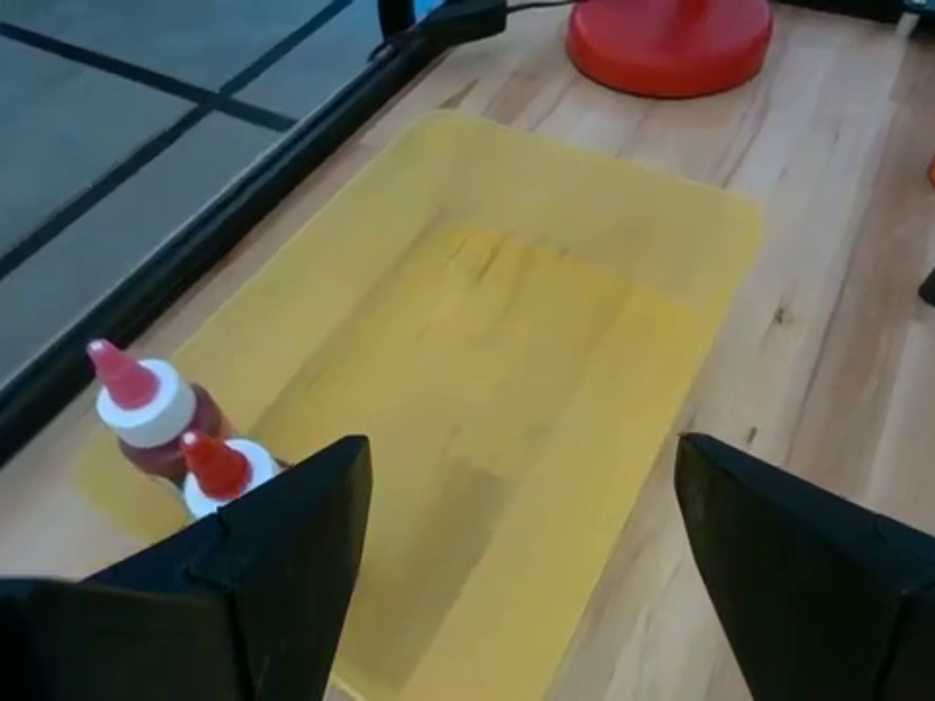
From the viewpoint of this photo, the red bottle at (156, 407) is 20.1 cm away.
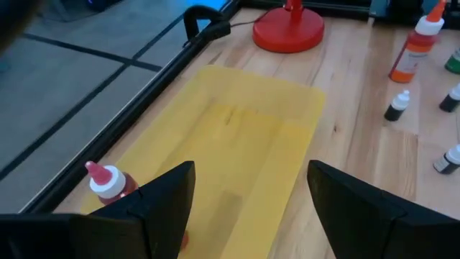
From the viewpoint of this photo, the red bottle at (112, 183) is 20.5 cm away.
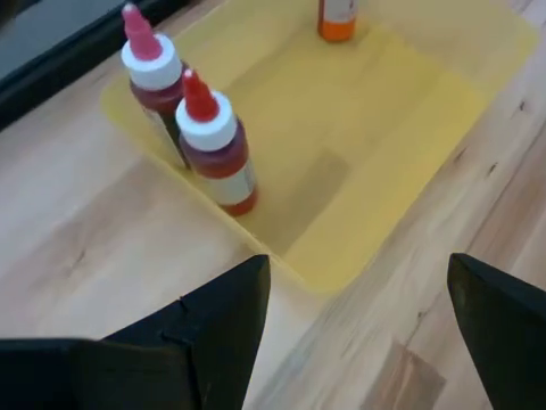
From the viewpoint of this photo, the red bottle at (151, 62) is 18.6 cm away.
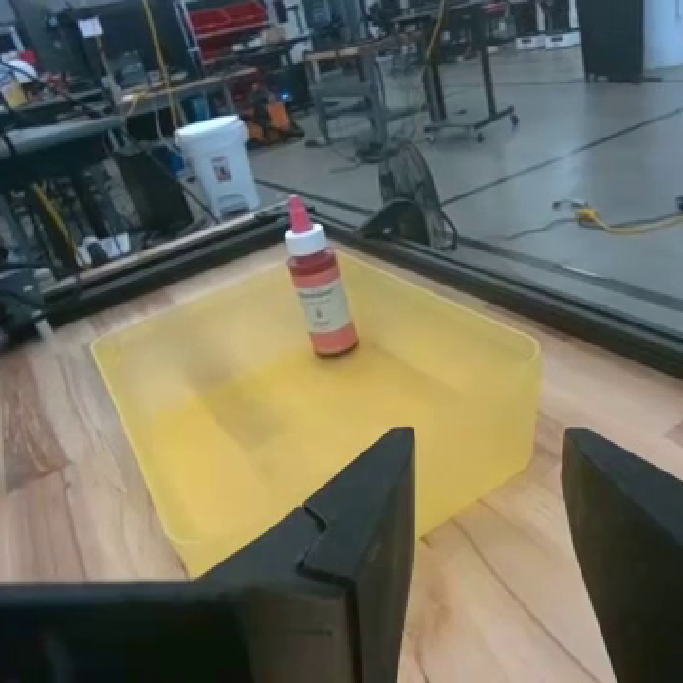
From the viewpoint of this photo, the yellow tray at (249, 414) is 41.9 cm away.
